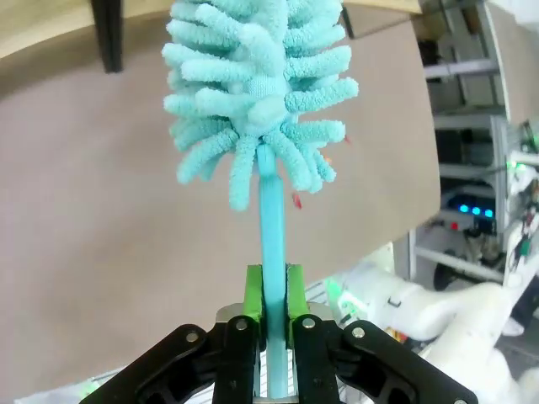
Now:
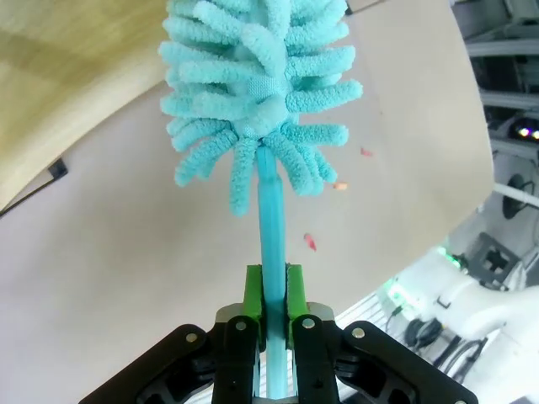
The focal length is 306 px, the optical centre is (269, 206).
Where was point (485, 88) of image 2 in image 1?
hidden
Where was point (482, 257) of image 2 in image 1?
hidden
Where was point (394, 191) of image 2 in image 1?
[362, 181]
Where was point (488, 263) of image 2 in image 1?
hidden
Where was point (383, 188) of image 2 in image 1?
[354, 175]
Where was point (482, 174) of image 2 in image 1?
[429, 193]
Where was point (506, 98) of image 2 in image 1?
[448, 170]
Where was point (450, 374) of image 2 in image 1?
hidden
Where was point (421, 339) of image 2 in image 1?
hidden
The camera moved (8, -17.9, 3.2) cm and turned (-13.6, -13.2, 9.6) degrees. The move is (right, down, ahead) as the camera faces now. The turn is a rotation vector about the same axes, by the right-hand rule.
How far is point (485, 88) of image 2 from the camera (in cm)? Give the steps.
In image 1: hidden, so can't triangulate
Depth by eye ≈ 123.4 cm
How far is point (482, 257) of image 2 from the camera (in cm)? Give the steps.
In image 1: hidden, so can't triangulate
Depth by eye ≈ 177.3 cm
